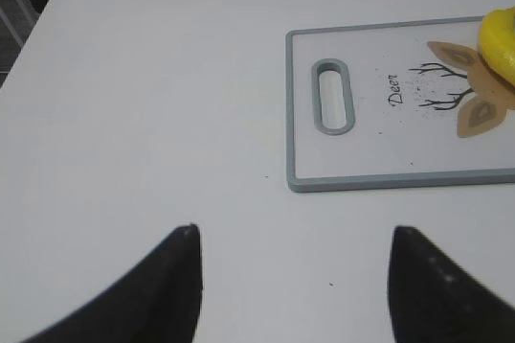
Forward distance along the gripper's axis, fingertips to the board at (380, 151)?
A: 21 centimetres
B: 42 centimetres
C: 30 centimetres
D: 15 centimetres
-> C
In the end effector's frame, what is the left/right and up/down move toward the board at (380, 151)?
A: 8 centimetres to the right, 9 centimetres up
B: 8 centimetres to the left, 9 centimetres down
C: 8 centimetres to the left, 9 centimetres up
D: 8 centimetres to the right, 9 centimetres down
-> D
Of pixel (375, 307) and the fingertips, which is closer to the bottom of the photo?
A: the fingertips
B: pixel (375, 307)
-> B
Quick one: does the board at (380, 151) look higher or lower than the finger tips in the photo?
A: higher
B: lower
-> A
